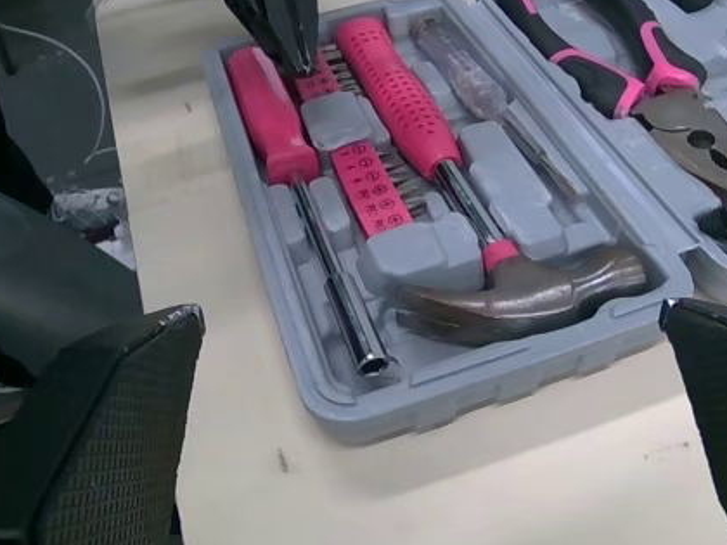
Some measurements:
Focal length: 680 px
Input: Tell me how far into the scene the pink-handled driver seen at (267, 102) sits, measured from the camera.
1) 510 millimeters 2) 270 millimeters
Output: 2) 270 millimeters
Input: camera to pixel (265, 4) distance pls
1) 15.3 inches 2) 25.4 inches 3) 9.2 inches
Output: 3) 9.2 inches
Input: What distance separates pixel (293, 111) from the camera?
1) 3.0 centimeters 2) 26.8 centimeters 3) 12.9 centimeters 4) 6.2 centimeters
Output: 2) 26.8 centimeters
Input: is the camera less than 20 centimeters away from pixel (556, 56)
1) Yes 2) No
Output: 2) No
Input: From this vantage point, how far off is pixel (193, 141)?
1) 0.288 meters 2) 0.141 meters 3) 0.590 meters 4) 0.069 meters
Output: 1) 0.288 meters
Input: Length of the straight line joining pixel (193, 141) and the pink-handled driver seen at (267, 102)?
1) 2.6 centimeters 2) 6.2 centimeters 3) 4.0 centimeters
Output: 3) 4.0 centimeters
